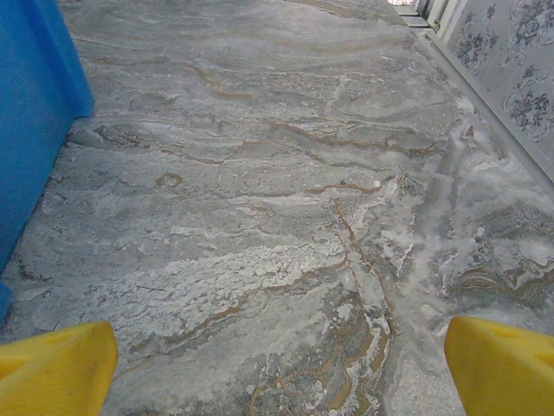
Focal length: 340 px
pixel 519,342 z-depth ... 73 millimetres
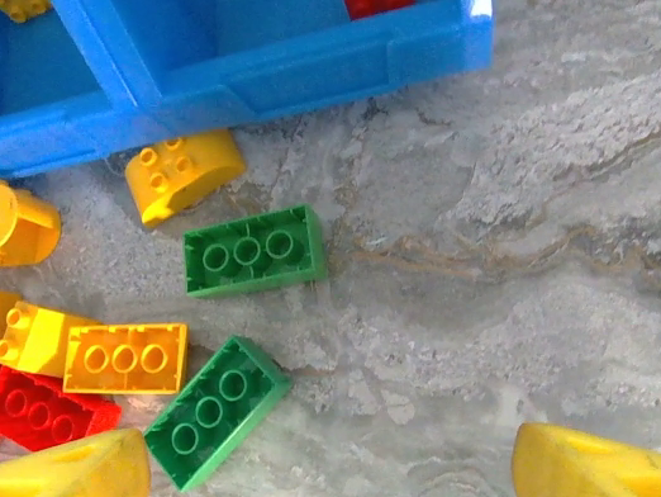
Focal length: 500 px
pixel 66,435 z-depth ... 231 millimetres
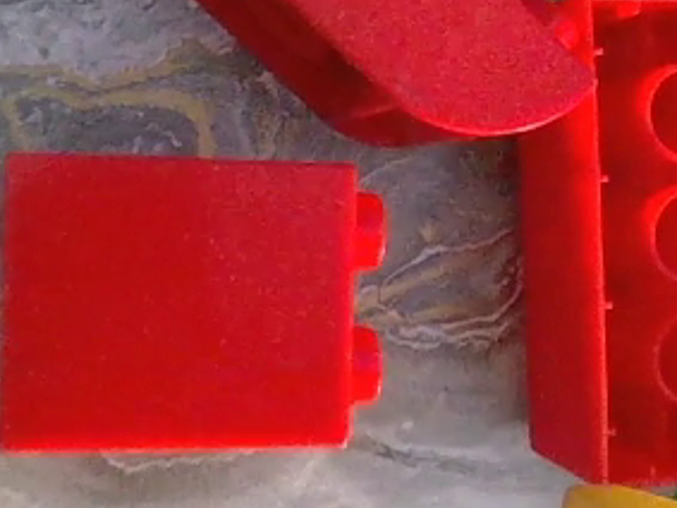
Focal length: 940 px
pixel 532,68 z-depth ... 109 millimetres
